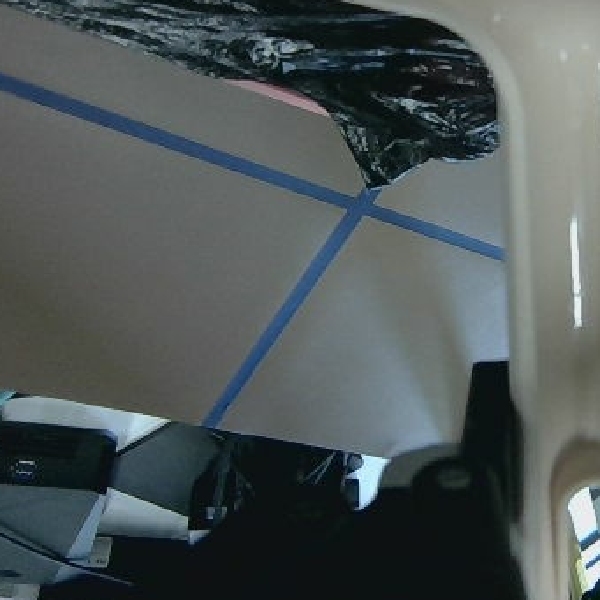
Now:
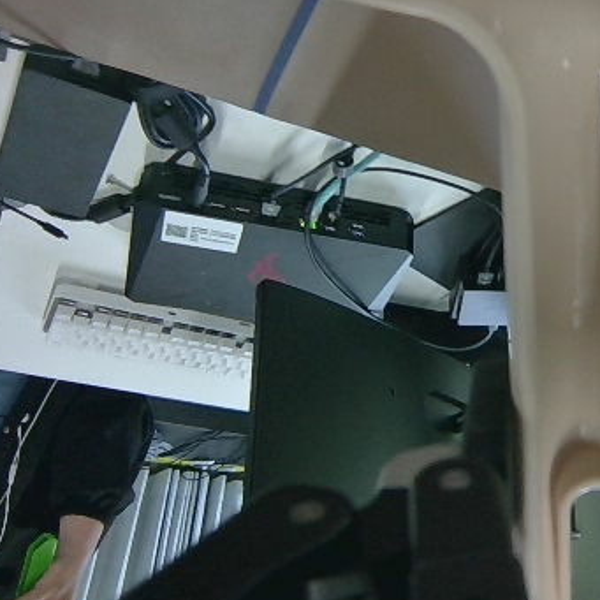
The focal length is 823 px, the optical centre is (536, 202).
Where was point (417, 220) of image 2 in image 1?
[122, 445]
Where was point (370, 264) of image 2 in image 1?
[53, 509]
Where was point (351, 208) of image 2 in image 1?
[19, 438]
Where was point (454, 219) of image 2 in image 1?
[173, 441]
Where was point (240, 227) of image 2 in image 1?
out of view
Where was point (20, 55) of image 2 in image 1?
out of view
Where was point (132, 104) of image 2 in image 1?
out of view
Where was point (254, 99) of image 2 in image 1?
out of view
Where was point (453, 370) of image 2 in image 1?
out of view
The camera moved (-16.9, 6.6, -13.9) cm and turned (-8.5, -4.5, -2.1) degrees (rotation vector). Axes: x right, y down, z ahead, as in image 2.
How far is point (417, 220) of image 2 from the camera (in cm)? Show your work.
Same point in image 1: (122, 445)
Lens distortion: small
With the camera's turn undone = (122, 445) rotated by (8.5, 4.5, 2.1) degrees = (205, 298)
Parallax in x = 205 - 417 = -212 px
Pixels from centre = 205 - 536 = -331 px
Depth = (focal length * move right - pixels from centre * move ahead) / parallax = (823 * (-16.9) - (-331) * (-13.9)) / (-212) = (-13908.7 - 4600.9) / (-212) = -18509.6 / (-212) = 87.3 cm
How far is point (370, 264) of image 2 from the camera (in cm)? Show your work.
Same point in image 1: (53, 509)
Lens distortion: small
With the camera's turn undone = (53, 509) rotated by (8.5, 4.5, 2.1) degrees = (145, 352)
Parallax in x = 145 - 370 = -225 px
Pixels from centre = 145 - 536 = -391 px
Depth = (focal length * move right - pixels from centre * move ahead) / parallax = (823 * (-16.9) - (-391) * (-13.9)) / (-225) = (-13908.7 - 5434.9) / (-225) = -19343.6 / (-225) = 86.0 cm
